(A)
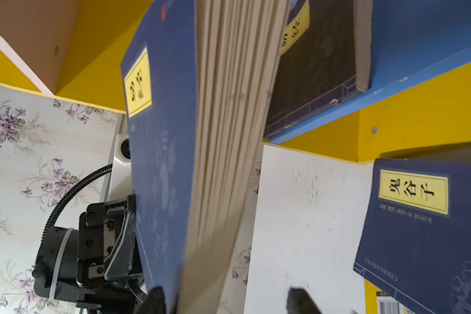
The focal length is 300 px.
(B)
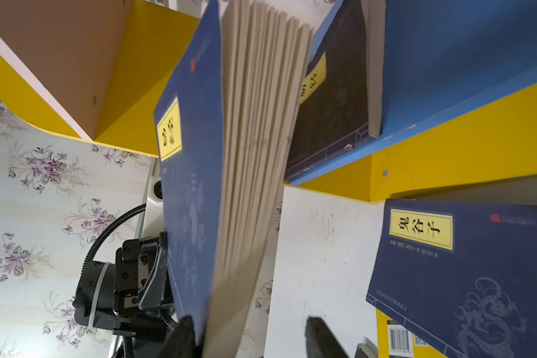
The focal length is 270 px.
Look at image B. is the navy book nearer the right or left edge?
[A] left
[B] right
[B] right
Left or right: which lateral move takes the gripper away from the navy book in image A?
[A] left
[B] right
[A] left
